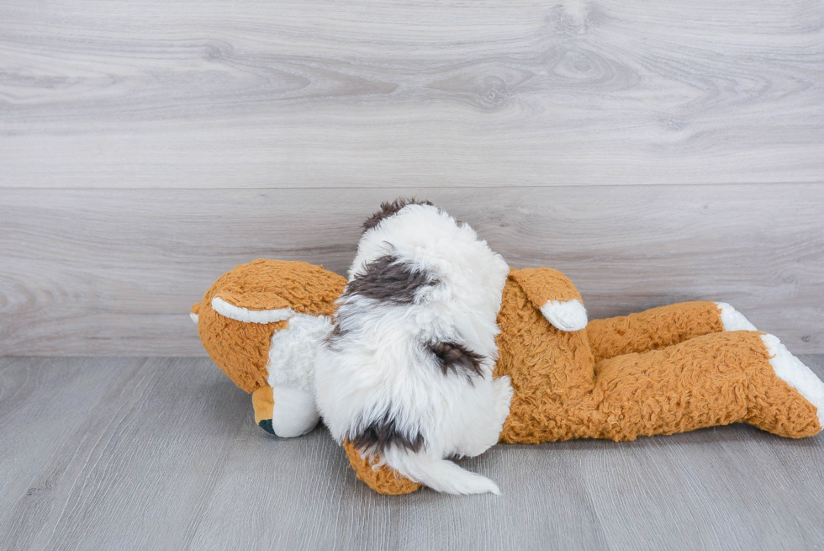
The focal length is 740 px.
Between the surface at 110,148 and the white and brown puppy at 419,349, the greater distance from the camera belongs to the surface at 110,148.
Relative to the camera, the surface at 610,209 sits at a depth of 0.96 m.
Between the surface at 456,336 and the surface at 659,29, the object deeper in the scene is the surface at 659,29.
